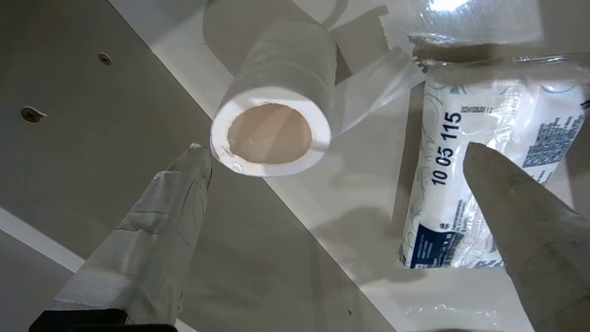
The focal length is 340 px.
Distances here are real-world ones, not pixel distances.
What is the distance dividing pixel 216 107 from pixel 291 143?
0.399 ft

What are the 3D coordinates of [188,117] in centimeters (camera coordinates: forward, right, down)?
(26.2, -8.1, -3.7)

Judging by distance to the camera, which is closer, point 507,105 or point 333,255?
point 507,105

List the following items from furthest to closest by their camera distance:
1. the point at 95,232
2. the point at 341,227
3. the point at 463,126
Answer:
the point at 341,227, the point at 463,126, the point at 95,232

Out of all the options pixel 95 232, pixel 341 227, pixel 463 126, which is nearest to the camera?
pixel 95 232

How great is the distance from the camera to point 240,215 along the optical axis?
274 mm

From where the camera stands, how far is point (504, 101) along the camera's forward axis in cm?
20.4

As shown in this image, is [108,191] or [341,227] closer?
[108,191]

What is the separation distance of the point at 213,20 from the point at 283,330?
0.235 meters

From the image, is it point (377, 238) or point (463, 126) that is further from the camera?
point (377, 238)

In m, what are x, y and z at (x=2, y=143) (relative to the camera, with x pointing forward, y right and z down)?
(0.151, -0.127, -0.010)

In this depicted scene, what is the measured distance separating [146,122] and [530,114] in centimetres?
24.4

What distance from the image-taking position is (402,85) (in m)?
0.244

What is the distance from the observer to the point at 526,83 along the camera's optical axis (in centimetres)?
20.0

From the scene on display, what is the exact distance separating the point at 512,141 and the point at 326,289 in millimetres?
223

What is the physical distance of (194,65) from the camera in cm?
25.7

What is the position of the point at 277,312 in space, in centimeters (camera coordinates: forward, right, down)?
(26.8, -1.4, 11.6)

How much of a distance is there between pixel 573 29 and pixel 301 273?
0.274 meters

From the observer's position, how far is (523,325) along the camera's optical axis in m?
0.447

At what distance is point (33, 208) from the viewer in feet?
0.497

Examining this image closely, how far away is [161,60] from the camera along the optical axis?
0.256 metres

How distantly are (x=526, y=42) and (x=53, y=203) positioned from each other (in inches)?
11.22

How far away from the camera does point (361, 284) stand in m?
0.411
